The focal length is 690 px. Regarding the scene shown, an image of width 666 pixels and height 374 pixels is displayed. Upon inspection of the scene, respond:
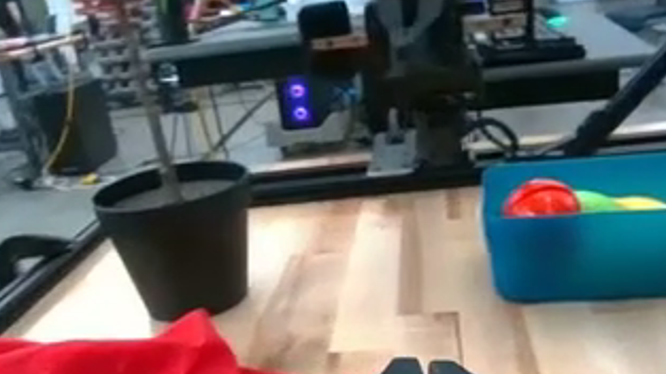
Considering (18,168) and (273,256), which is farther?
(18,168)

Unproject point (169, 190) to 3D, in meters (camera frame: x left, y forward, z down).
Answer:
(0.131, 0.561, 0.004)

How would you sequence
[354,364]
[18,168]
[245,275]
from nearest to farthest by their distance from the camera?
[354,364]
[245,275]
[18,168]

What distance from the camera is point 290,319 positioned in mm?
538

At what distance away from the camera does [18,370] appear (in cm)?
35.6

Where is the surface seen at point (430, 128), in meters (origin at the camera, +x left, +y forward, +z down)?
(-0.111, 0.784, -0.064)

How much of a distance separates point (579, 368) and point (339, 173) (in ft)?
1.562

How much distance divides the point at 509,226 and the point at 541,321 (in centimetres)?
7.2

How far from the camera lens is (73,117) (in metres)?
4.138

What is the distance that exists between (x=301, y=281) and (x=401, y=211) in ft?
0.574

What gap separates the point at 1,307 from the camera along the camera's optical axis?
0.590m

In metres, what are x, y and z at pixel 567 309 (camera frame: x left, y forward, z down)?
(-0.171, 0.490, 0.089)

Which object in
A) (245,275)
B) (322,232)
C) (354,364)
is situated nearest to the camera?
(354,364)

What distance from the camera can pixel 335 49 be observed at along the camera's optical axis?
613 mm

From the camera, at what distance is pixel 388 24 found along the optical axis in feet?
2.014

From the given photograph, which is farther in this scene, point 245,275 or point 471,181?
point 471,181

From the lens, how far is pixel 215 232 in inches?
21.18

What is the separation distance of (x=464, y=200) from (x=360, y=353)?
305 mm

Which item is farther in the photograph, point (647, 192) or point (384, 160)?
point (384, 160)

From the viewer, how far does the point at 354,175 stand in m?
0.818

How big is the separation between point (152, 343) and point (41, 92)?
4190 millimetres

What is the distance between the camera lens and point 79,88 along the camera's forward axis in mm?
4153

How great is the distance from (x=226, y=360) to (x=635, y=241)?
0.290 meters
